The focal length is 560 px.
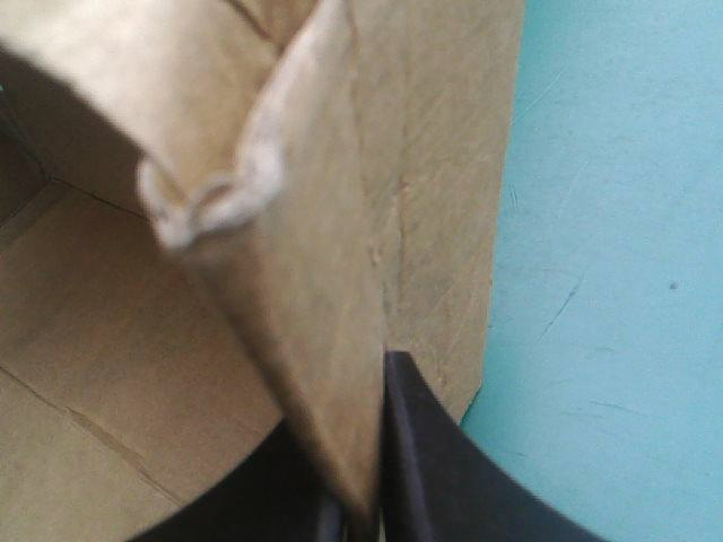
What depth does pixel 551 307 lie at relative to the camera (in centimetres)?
22.5

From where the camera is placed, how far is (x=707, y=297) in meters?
0.213

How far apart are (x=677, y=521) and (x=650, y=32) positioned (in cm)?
21.8

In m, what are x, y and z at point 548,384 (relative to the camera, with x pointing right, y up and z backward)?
(0.071, -0.053, -0.213)

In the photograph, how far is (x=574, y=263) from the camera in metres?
0.232

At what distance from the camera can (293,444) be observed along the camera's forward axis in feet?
0.266

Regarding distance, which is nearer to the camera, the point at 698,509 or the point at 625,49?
the point at 698,509

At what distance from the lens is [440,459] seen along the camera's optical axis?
0.079 metres

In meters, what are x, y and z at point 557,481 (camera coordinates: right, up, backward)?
(0.069, -0.083, -0.197)

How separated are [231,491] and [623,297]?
193 mm

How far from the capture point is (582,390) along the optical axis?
0.685ft

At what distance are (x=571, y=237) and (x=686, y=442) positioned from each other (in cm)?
8.6

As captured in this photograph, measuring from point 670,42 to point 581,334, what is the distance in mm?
154

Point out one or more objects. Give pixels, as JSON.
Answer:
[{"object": "board", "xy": [306, 283]}]

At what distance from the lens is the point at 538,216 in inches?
9.66

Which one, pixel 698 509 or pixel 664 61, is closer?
pixel 698 509

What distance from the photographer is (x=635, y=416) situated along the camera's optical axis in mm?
201
